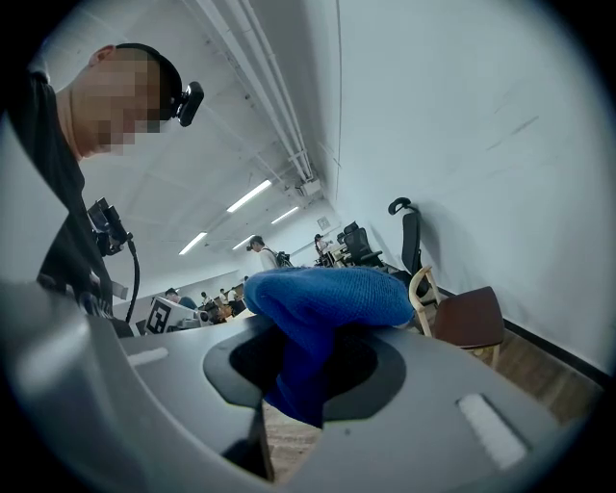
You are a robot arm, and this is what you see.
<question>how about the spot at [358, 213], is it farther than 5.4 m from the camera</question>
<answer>No.</answer>
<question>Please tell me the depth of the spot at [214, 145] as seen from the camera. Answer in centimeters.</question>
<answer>~226.1 cm.</answer>
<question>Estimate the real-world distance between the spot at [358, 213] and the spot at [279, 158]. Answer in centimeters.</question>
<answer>~242.7 cm.</answer>
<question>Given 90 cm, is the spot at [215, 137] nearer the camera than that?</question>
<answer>No.</answer>
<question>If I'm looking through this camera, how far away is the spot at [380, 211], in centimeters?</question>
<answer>~189.9 cm.</answer>
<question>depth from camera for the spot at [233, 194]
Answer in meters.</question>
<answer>~3.673 m.</answer>
